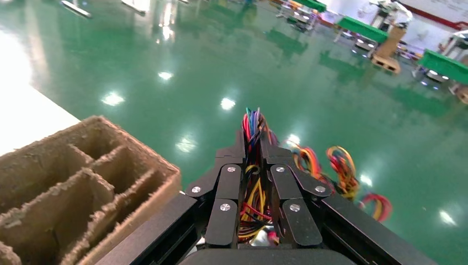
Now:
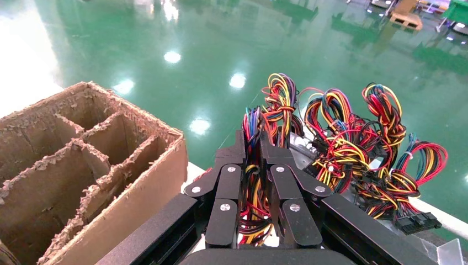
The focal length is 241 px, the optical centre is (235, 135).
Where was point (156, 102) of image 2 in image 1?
[147, 123]
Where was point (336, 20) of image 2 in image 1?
[323, 57]
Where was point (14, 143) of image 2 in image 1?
[30, 168]
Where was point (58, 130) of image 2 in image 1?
[68, 158]
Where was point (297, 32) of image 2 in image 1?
[287, 64]
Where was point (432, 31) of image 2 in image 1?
[409, 75]
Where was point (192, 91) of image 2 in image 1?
[183, 114]
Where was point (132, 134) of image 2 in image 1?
[133, 165]
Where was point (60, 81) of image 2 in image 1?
[55, 95]
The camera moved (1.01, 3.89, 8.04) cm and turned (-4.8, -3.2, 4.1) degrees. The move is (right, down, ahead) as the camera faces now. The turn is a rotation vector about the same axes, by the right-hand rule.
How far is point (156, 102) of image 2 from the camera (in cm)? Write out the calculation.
Match in image 1: (147, 123)
Lens distortion: small
Without the rotation = (147, 123) rotated by (4.8, 3.2, -4.1) degrees = (160, 109)
Parallax in y = 109 − 102 = 7 px, too small to triangulate
Estimated depth ≈ 193.1 cm
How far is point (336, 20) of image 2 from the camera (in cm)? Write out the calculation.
Match in image 1: (323, 57)
Lens distortion: small
Without the rotation = (323, 57) rotated by (4.8, 3.2, -4.1) degrees = (335, 25)
Parallax in y = 25 − 20 = 5 px, too small to triangulate
Estimated depth ≈ 401.2 cm
